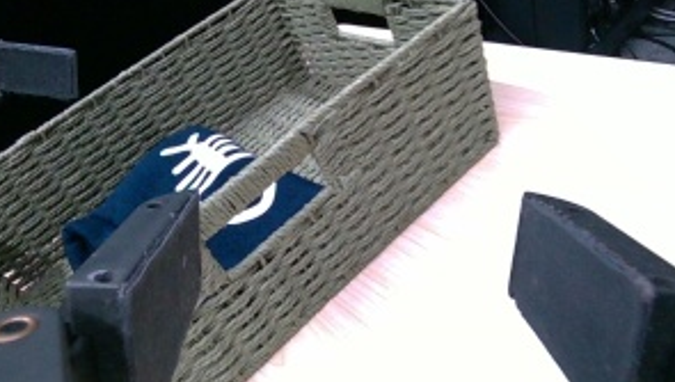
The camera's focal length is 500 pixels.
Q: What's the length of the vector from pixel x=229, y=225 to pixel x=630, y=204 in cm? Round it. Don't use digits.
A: twenty-six centimetres
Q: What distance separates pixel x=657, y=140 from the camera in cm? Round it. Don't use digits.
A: thirty-five centimetres
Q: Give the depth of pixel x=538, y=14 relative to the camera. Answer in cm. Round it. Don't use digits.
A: one hundred thirty-four centimetres
